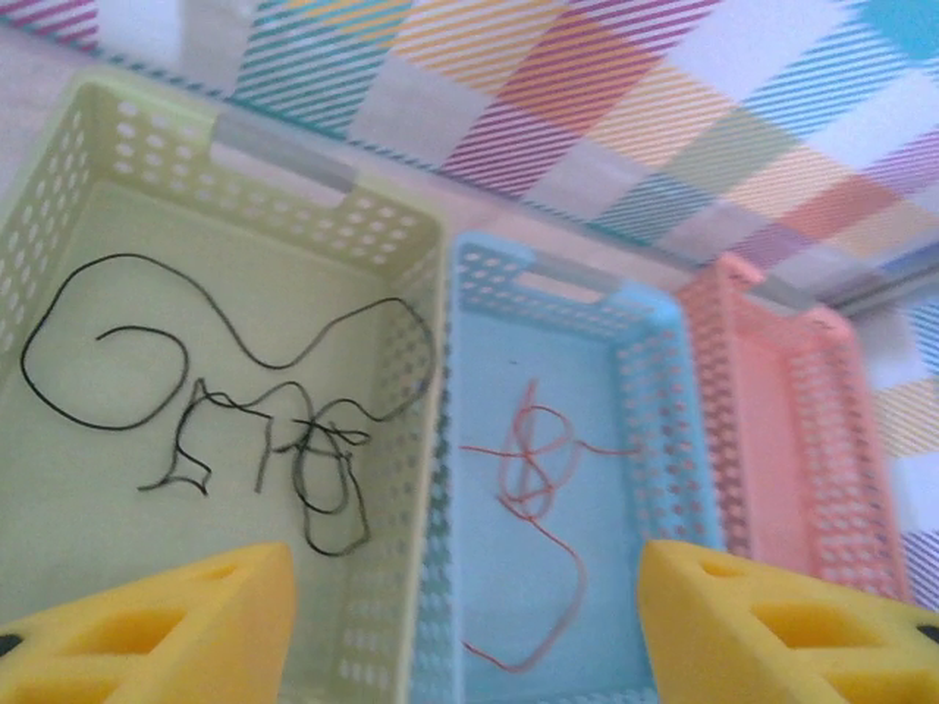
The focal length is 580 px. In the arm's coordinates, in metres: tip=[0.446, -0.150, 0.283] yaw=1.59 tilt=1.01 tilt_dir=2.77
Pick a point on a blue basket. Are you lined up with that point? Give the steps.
Blue basket: at (608, 360)
Where the gripper would land, going straight down: (201, 609)
Offset right in the picture ≈ 0.294 m
Offset up in the picture ≈ 0.201 m
Picture right, in the arm's axes = (cos(yaw), sin(yaw)) = (cos(1.59), sin(1.59)) = (-0.019, 1.000)
Picture up, in the arm's axes = (-sin(yaw), cos(yaw)) = (-1.000, -0.019)
Move = offset right × picture right + offset up × picture up = 0.294 × (-0.019, 1.000) + 0.201 × (-1.000, -0.019) = (-0.207, 0.290) m
Target = tip + move = (0.446, -0.150) + (-0.207, 0.290) = (0.239, 0.140) m
Distance to move = √((-0.207)² + 0.290²) = 0.356 m
Lined up (within 0.02 m)? 0.356 ≥ 0.02, so no
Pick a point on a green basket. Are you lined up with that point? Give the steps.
Green basket: at (125, 175)
Where the gripper would land, going straight down: (201, 609)
Offset right in the picture ≈ -0.087 m
Offset up in the picture ≈ 0.233 m
Picture right, in the arm's axes = (cos(yaw), sin(yaw)) = (cos(1.59), sin(1.59)) = (-0.019, 1.000)
Picture up, in the arm's axes = (-sin(yaw), cos(yaw)) = (-1.000, -0.019)
Move = offset right × picture right + offset up × picture up = -0.087 × (-0.019, 1.000) + 0.233 × (-1.000, -0.019) = (-0.231, -0.091) m
Target = tip + move = (0.446, -0.150) + (-0.231, -0.091) = (0.215, -0.241) m
Distance to move = √((-0.231)² + (-0.091)²) = 0.248 m
Lined up (within 0.02 m)? 0.248 ≥ 0.02, so no
